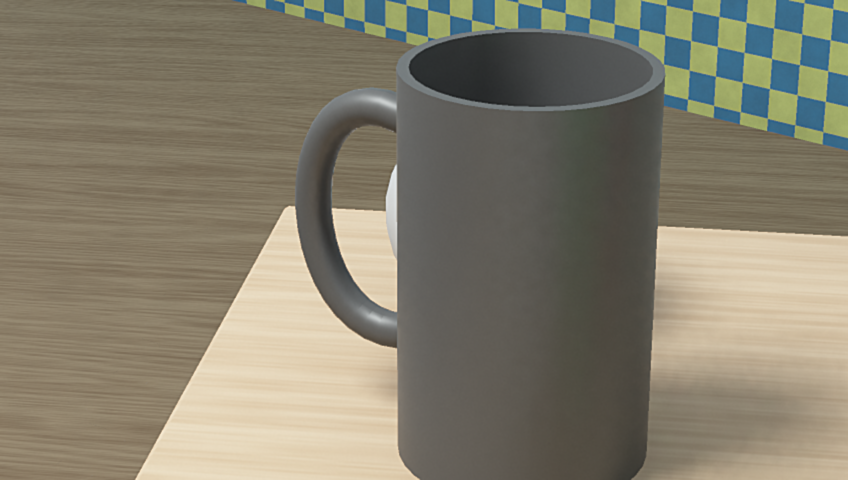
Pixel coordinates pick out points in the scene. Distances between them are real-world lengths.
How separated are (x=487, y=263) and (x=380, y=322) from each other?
0.222 feet

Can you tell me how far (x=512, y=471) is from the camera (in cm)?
51.4

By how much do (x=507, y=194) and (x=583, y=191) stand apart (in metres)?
0.018

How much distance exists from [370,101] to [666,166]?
2.757 metres

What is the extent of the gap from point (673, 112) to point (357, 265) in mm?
2884

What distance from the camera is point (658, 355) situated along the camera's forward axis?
59.9 cm

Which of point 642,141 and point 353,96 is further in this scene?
point 353,96

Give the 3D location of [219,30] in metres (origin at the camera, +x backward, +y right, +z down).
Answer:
(-3.938, -0.392, -0.401)

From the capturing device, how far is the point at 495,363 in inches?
19.82

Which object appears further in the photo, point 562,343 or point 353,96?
point 353,96

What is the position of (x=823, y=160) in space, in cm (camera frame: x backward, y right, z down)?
(-328.5, 63.8, -12.7)

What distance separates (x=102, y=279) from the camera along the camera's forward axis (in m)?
2.843

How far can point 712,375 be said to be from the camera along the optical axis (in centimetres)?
58.7

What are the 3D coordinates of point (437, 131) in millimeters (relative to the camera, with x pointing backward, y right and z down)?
(-489, 3, -26)

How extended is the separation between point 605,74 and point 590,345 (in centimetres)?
7.4

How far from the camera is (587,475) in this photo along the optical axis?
518mm

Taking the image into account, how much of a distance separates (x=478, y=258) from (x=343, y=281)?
0.073 meters

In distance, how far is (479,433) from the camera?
1.680 feet

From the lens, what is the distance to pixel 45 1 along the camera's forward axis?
4.121 m

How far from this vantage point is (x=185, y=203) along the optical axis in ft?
10.194
